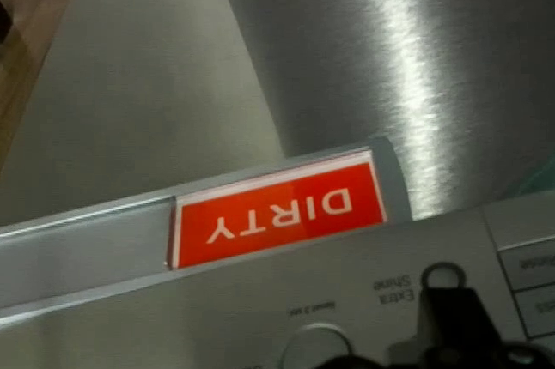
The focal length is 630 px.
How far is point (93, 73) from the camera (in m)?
0.348
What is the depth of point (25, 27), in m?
0.458
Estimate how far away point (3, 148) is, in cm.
35.1
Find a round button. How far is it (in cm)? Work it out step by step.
Location: (317, 342)
Edge pixels: (280, 362), (342, 333)
Apparent size = sqrt((342 - 280)**2 + (362 - 333)**2) = 68 px
Physical size ~ 2.0 cm
Distance from the camera = focal length * physical size / apparent size = 630 * 2.0 / 68 = 18.5 cm
